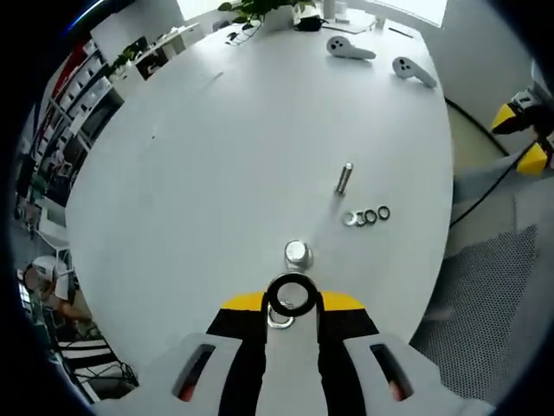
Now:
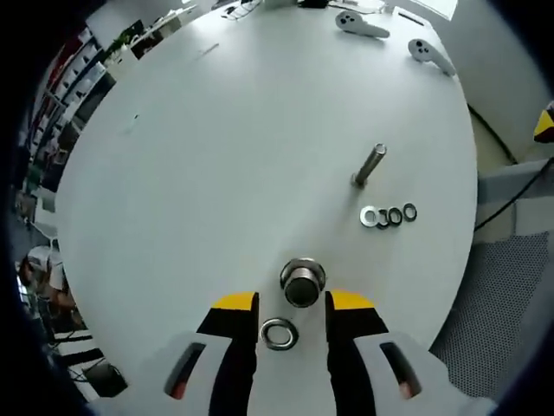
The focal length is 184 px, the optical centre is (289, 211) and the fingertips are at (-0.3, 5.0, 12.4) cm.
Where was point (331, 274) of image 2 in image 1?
[319, 273]
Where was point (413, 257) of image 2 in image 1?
[389, 250]
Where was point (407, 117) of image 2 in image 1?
[384, 133]
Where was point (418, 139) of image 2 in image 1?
[393, 152]
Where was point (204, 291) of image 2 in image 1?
[208, 294]
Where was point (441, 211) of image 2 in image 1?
[414, 210]
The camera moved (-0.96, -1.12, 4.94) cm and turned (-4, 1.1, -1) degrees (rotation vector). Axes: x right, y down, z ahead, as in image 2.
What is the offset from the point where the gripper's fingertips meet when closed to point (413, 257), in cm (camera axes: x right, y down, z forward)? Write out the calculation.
Same point in image 1: (389, 250)
Lens distortion: too large to triangulate
Depth by eye ≈ 15.2 cm
Right of the camera ≈ 12.6 cm
Down from the camera ≈ 4.7 cm
From the fingertips = (right, down, depth) - fingertips = (12.6, 4.7, 15.2) - (-0.3, 5.0, 12.4) = (12.9, -0.3, 2.8) cm
Between the fingers? no
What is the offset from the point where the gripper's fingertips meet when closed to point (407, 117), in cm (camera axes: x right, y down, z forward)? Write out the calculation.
Same point in image 1: (384, 133)
Lens distortion: too large to triangulate
Depth by eye ≈ 19.0 cm
Right of the camera ≈ 16.2 cm
Down from the camera ≈ -13.0 cm
From the fingertips = (right, down, depth) - fingertips = (16.2, -13.0, 19.0) - (-0.3, 5.0, 12.4) = (16.5, -18.0, 6.6) cm
Between the fingers? no
